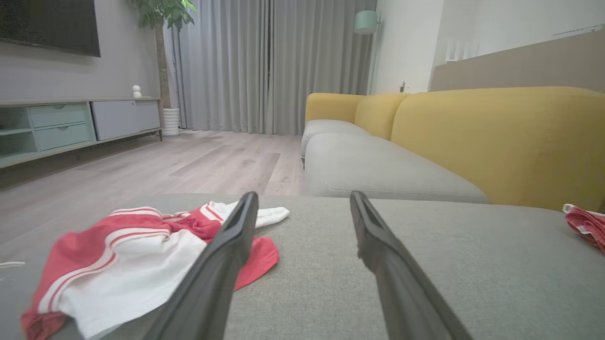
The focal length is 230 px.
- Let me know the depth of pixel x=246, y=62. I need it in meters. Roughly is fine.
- Estimated at 3.5 meters.
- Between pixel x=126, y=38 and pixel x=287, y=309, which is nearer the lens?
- Pixel x=287, y=309 is in front.
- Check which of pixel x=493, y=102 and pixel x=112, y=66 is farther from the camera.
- Pixel x=112, y=66, I'd say.
